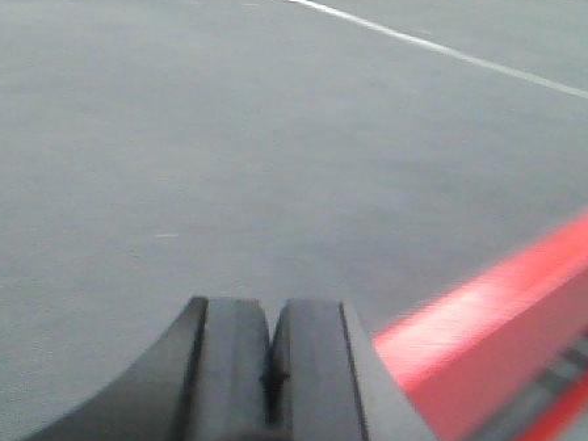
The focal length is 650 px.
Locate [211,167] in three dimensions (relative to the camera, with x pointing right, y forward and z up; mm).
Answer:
(-63, 494, 41)

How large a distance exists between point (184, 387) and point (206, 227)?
327mm

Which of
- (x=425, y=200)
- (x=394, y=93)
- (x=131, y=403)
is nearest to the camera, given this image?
(x=131, y=403)

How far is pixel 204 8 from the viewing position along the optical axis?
3.262 ft

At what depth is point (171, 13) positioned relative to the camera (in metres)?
0.93

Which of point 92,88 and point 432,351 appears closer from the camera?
point 432,351

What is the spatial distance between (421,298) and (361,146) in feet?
0.73

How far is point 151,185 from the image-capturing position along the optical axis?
0.45 meters

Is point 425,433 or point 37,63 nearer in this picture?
point 425,433

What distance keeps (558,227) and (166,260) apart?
28.4 centimetres

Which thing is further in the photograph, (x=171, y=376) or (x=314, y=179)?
(x=314, y=179)

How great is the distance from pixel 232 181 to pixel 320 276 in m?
0.13

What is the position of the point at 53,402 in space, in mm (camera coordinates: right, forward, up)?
(-100, 270, -76)

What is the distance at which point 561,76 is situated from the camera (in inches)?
34.43

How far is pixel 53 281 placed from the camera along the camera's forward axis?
1.118 ft

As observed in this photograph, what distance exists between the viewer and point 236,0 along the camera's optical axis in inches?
42.42

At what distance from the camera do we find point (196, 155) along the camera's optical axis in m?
0.51

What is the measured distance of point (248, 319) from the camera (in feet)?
0.38

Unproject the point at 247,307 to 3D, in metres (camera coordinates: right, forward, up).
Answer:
(-0.009, 0.119, -0.016)

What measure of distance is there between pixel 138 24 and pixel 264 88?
28.2 centimetres

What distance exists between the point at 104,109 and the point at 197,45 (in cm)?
26.5

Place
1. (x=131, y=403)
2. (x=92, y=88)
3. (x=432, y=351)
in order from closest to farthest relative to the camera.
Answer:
(x=131, y=403) → (x=432, y=351) → (x=92, y=88)

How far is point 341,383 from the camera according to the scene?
9.7 cm
